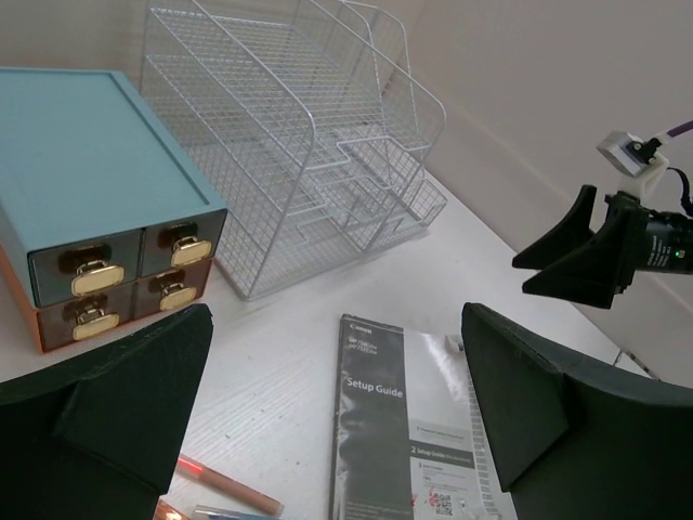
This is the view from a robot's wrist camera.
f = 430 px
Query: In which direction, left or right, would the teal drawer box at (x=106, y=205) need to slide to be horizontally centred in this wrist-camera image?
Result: right
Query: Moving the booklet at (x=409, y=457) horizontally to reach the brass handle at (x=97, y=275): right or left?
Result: left
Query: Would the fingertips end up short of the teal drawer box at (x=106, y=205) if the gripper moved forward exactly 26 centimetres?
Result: no
